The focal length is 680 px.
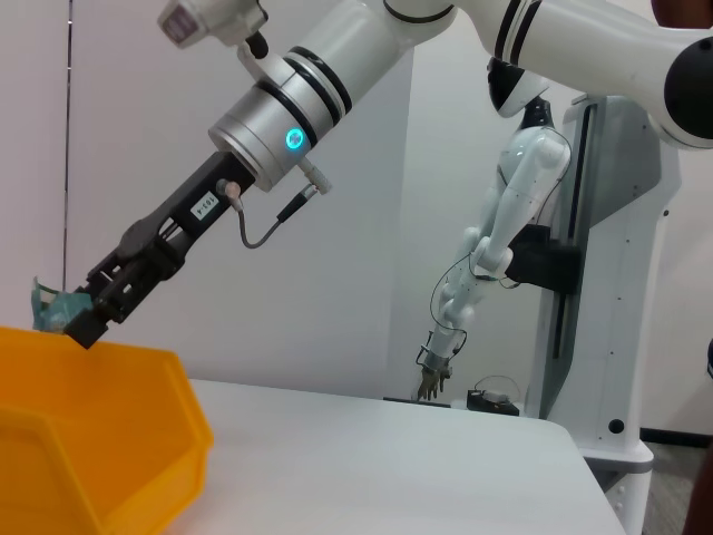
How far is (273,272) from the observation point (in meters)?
0.825

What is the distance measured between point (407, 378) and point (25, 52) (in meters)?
2.192

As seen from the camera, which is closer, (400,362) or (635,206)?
(635,206)

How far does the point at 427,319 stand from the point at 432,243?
0.987 feet

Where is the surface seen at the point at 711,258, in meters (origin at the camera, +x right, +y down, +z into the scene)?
(1.447, -0.050, 2.741)

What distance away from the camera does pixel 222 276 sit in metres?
0.828

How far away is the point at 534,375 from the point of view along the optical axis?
217.2 centimetres

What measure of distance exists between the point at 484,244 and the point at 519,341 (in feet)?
2.446

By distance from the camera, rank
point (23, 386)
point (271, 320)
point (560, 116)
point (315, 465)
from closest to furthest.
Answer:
point (23, 386) → point (315, 465) → point (271, 320) → point (560, 116)

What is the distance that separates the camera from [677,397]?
2857 mm

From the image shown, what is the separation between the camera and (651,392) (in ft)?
9.387

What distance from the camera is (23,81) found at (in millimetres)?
712

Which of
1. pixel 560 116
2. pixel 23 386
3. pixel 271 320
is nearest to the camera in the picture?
pixel 23 386

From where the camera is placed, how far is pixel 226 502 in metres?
0.527

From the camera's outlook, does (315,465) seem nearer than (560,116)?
Yes

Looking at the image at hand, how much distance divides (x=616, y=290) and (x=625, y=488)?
577 mm

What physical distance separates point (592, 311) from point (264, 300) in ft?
4.659

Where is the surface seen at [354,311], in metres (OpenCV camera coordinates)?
(0.007, 0.050, 0.829)

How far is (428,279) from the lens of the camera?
264.0 centimetres

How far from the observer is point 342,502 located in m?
0.541

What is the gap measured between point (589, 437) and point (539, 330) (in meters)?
0.355

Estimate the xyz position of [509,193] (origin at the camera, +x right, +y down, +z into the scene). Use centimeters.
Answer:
(45.2, -21.8, 191.9)

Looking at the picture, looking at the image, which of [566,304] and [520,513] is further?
[566,304]
